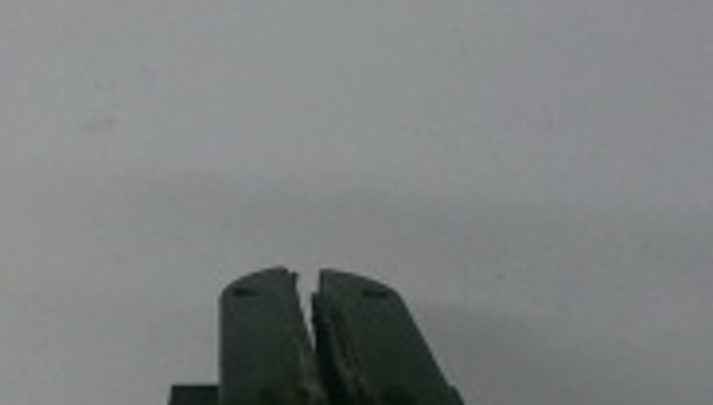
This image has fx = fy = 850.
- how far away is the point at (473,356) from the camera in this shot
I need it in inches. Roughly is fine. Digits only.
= 5
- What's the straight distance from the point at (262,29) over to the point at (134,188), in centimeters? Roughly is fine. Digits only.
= 4
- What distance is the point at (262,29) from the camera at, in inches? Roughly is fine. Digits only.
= 7
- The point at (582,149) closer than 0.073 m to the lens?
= no
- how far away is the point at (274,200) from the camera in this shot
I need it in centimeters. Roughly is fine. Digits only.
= 15
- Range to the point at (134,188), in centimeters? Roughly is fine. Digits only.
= 15
